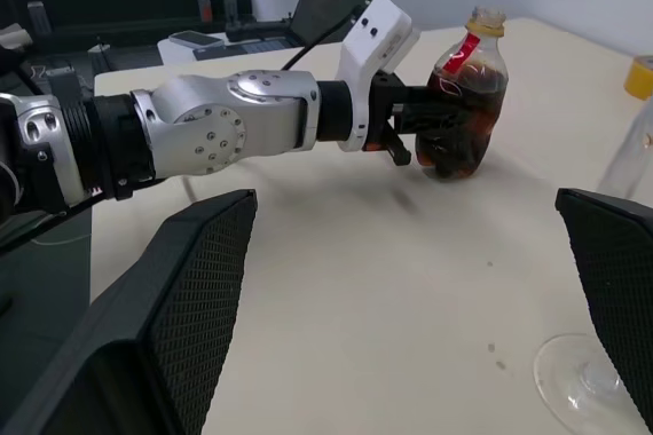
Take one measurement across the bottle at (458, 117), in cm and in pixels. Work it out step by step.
Actual size ≈ 14.3 cm
Edges: (444, 177), (486, 9)
Size in the image = √((486 − 444)² + (177 − 9)²) = 173 px
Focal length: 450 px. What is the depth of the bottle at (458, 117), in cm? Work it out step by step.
Depth = focal length × actual size / size in the image = 450 × 14.3 / 173 = 37.2 cm
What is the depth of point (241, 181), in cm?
38.8
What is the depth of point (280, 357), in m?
0.255
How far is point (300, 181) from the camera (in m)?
0.391
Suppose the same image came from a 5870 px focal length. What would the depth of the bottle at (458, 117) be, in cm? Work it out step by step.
Depth = focal length × actual size / size in the image = 5870 × 14.3 / 173 = 485.2 cm
